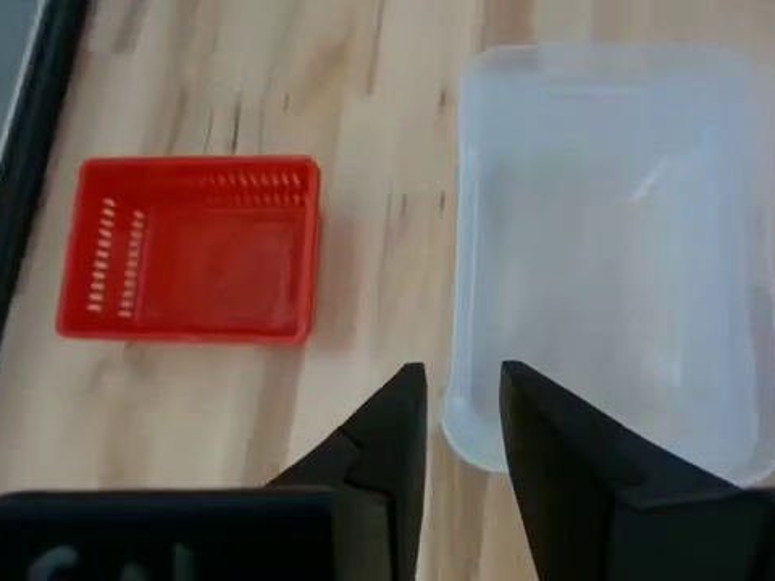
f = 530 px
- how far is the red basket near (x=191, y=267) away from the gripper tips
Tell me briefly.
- roughly 311 mm
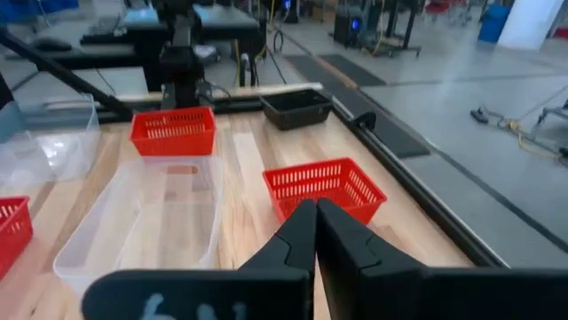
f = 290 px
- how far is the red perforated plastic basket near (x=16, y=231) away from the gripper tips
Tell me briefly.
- roughly 428 mm
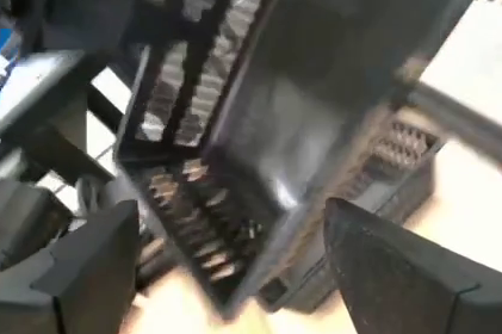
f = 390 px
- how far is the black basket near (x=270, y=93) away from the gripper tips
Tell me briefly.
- roughly 111 mm
